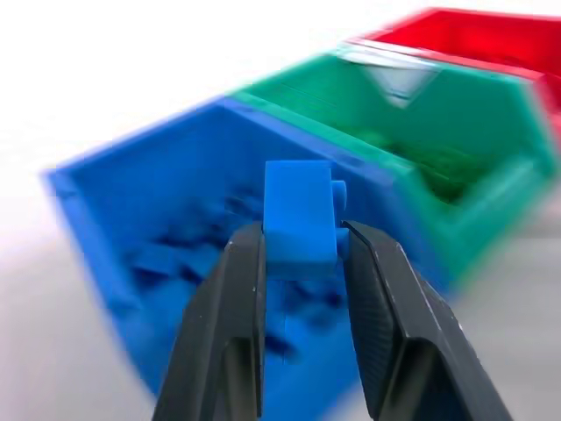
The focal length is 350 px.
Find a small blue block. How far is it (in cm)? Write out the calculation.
Pixel: (298, 211)
Edges: (263, 218), (336, 221)
Size in the image = √((336 − 263)² + (221 − 218)²) = 73 px
Physical size ≈ 1.9 cm
Depth = focal length × physical size ÷ size in the image = 350 × 1.9 ÷ 73 = 9.1 cm
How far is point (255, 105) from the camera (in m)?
0.246
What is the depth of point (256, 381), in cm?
6.2
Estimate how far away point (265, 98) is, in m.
0.277
